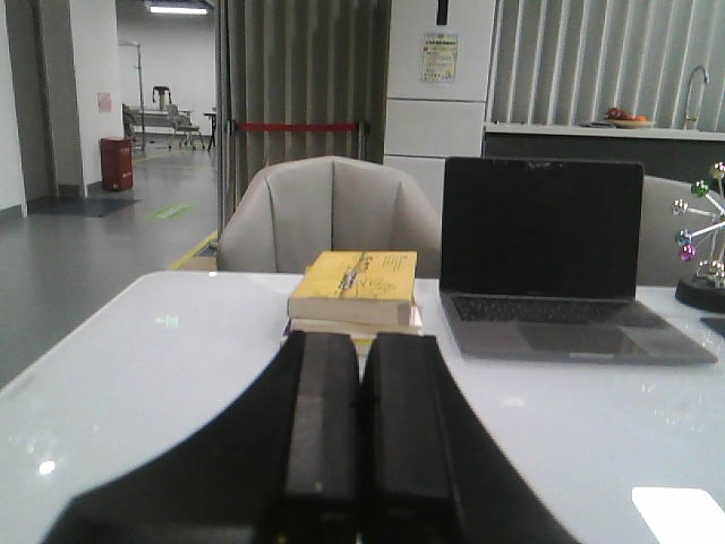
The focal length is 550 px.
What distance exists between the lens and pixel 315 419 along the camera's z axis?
86 mm

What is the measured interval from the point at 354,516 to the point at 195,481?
20mm

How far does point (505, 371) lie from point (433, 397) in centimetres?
56.6

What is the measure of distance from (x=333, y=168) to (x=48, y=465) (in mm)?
892

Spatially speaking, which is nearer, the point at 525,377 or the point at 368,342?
the point at 525,377

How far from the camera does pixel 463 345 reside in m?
0.670

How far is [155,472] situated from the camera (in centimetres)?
6.8

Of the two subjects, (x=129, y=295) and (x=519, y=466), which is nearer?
(x=519, y=466)

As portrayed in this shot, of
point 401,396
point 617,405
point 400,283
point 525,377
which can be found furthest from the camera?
point 400,283

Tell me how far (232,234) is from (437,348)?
1029mm

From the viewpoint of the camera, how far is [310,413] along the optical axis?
0.088 metres

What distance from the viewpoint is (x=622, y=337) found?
712 mm

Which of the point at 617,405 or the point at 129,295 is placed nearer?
the point at 617,405

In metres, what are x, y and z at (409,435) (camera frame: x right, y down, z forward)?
(0.007, 0.028, 0.081)

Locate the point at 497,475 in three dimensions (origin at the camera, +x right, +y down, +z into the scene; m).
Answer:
(0.018, 0.030, 0.074)

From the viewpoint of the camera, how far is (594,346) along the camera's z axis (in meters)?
0.682

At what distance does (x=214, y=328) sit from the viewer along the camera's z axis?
28.22 inches

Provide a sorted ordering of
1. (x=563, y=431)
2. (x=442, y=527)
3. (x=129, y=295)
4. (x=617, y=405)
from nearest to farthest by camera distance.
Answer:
(x=442, y=527) → (x=563, y=431) → (x=617, y=405) → (x=129, y=295)

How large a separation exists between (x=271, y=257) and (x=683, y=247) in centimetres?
75.2

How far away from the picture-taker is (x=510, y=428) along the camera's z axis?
0.517 metres

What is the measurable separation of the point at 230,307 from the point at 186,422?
0.288 metres

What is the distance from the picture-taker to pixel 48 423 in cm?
50.2

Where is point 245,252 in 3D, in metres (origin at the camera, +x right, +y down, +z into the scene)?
(-0.236, 0.011, 1.106)
